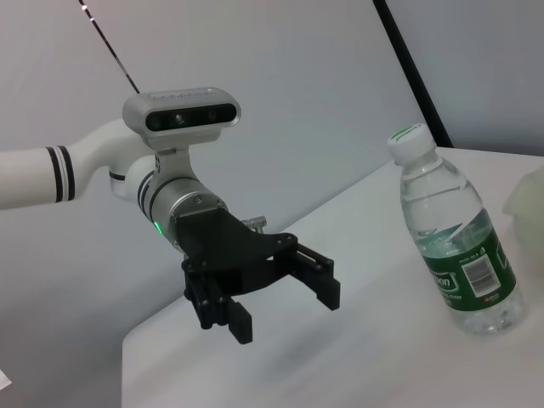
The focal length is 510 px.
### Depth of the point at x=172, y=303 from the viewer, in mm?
About 830 mm from the camera.

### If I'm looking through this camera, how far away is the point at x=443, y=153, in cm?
It's roughly 81.3 cm from the lens.

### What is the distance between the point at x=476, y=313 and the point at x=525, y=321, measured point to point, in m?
Roughly 0.040 m.

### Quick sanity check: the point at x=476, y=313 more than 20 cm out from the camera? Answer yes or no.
Yes

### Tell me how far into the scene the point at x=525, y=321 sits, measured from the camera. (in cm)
Around 41.0 cm.

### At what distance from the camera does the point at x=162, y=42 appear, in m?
About 0.757 m from the camera.

